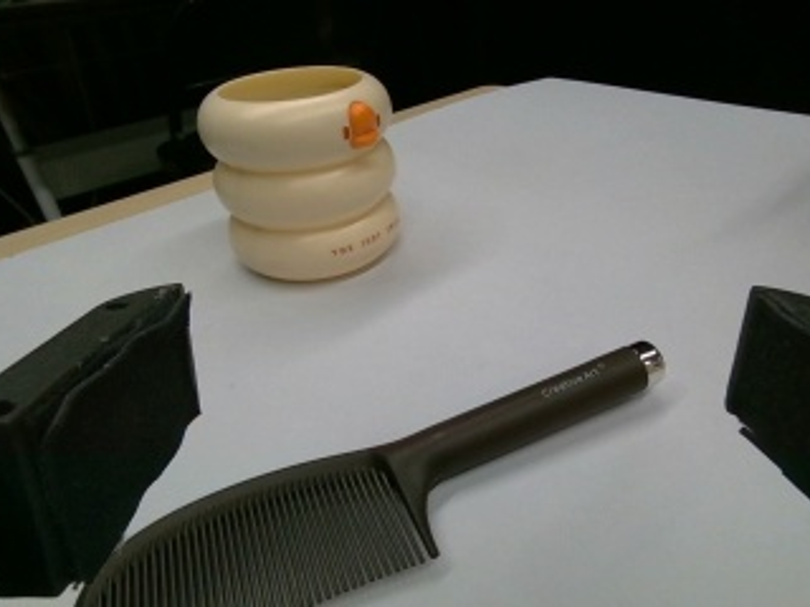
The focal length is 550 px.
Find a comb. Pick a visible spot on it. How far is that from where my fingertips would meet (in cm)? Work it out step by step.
Where the fingertips would meet: at (472, 313), depth ≈ 11.2 cm
Comb: at (312, 529), depth ≈ 17.6 cm
Forward = object depth - fingertip depth = 17.6 - 11.2 = 6.4 cm
Right of the fingertips ≈ -4.5 cm
Down from the fingertips ≈ 7.1 cm
Straight-line distance = √(forward² + right² + down²) = √(6.4² + (-4.5)² + 7.1²) = 10.6 cm
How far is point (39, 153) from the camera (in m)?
1.457
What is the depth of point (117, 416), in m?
0.071
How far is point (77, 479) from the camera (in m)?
0.063
